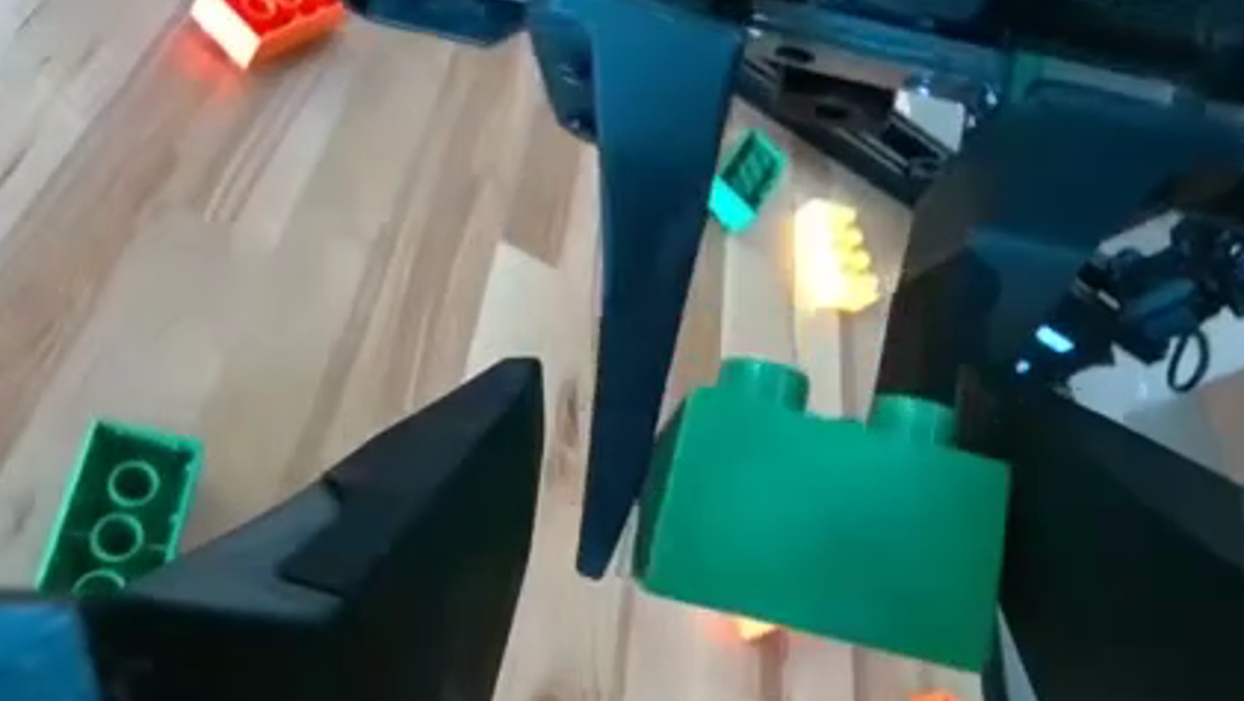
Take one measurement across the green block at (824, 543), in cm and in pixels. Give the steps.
Real span ~ 2.1 cm
Opposite edges: (804, 628), (855, 421)
Span in the image = sqrt((855 - 804)**2 + (628 - 421)**2) = 213 px
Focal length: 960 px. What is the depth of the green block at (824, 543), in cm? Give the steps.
Depth = focal length * real span / span in the image = 960 * 2.1 / 213 = 9.5 cm
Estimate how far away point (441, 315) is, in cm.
41.2
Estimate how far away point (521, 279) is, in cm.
44.9
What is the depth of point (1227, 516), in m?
0.070
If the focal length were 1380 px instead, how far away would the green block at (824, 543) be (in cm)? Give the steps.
Depth = focal length * real span / span in the image = 1380 * 2.1 / 213 = 13.6 cm
